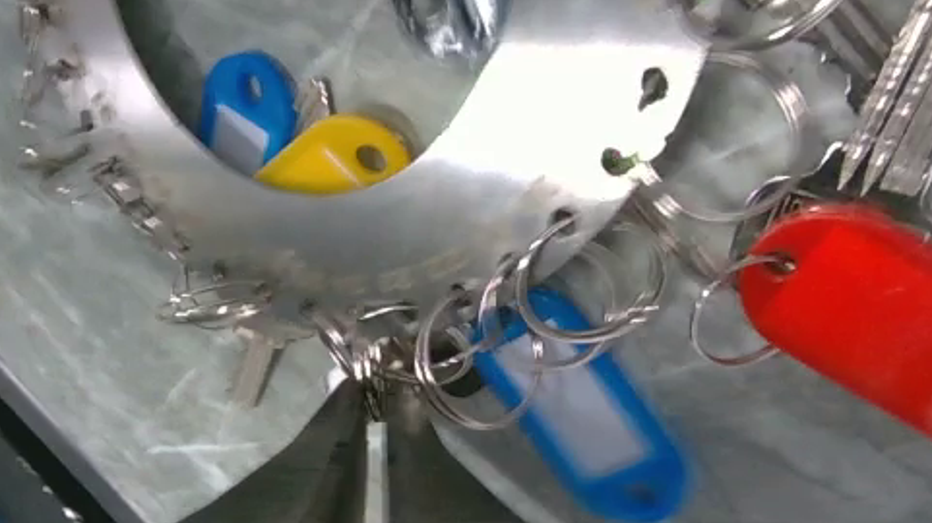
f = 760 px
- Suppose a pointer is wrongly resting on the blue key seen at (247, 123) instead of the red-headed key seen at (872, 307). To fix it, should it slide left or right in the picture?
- right
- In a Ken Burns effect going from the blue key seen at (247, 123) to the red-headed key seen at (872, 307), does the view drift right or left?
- right
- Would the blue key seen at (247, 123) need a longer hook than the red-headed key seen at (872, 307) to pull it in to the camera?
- yes
